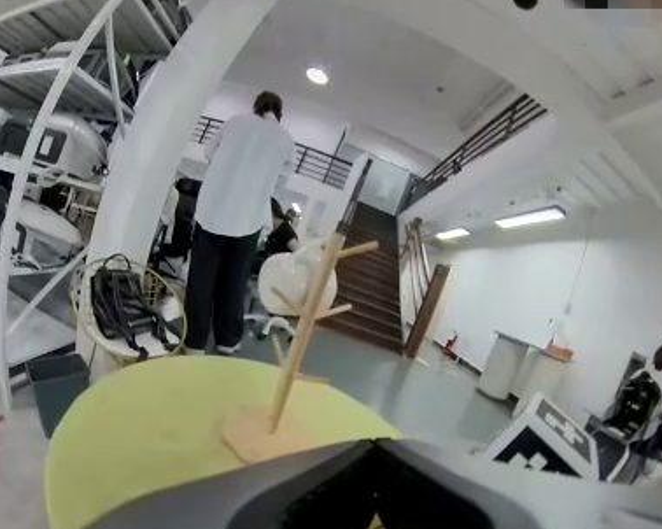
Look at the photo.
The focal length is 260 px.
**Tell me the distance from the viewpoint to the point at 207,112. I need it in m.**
I'd say 6.441 meters.

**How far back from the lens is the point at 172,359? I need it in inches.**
19.1 inches or so.

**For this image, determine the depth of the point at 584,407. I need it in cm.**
Roughly 152.5 centimeters from the viewpoint.

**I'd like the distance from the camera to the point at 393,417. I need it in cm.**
It's 142.1 centimeters away.

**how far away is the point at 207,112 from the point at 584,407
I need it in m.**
About 9.040 meters, straight-line.

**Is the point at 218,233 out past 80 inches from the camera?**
no

